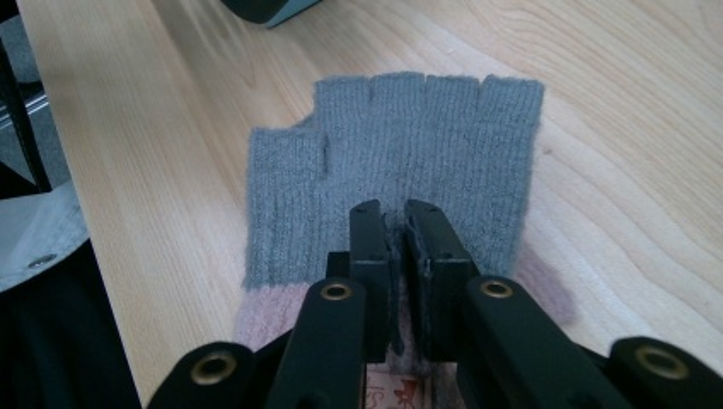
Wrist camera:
- depth to pixel (x=70, y=280): 24.2 cm
- measured depth of pixel (x=55, y=268): 24.6 cm
- pixel (x=454, y=312) compared to pixel (x=355, y=51), nearer: pixel (x=454, y=312)
- viewer distance to pixel (x=171, y=125): 22.7 cm
- pixel (x=231, y=358) distance from lens: 5.6 cm
- depth to pixel (x=500, y=183): 11.2 cm
